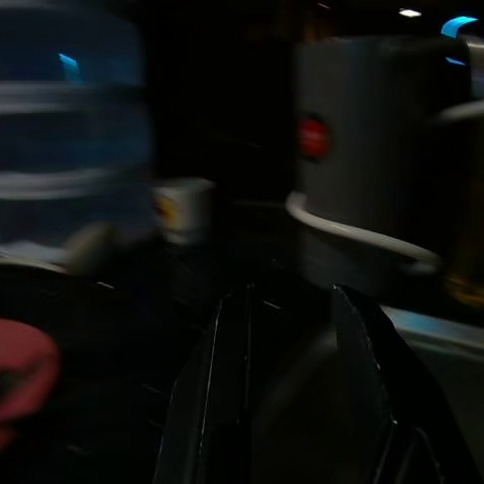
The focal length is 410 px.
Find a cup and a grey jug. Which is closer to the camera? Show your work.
Cup: at (182, 211), depth ≈ 55.5 cm
Grey jug: at (371, 151), depth ≈ 36.3 cm
Depths: 36.3 < 55.5
Answer: grey jug
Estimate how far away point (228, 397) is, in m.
0.07
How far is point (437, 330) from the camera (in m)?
0.39
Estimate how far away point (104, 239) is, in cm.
46.7
